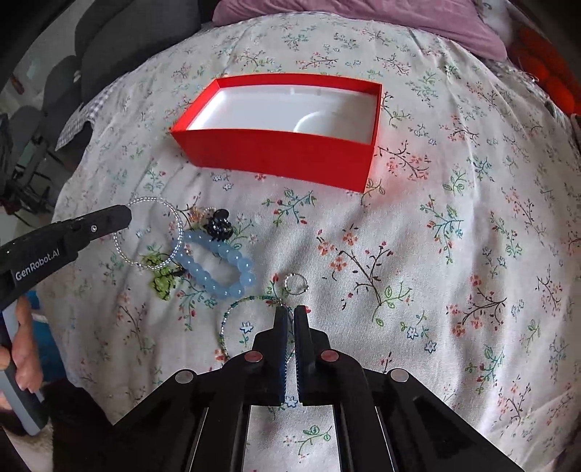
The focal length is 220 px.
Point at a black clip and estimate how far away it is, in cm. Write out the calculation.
Position in the image: (219, 225)
Endpoints: (212, 214), (229, 238)
Size in the image = √((229 − 212)² + (238 − 214)²) = 29 px
True size ≈ 2.4 cm
Depth = focal length × true size ÷ size in the image = 220 × 2.4 ÷ 29 = 18.2 cm
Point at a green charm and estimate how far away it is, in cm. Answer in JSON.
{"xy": [163, 281], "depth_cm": 17.6}
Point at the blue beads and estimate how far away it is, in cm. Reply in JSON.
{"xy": [217, 265], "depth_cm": 17.9}
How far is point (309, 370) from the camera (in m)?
0.074
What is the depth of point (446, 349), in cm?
12.6
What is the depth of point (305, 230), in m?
0.170
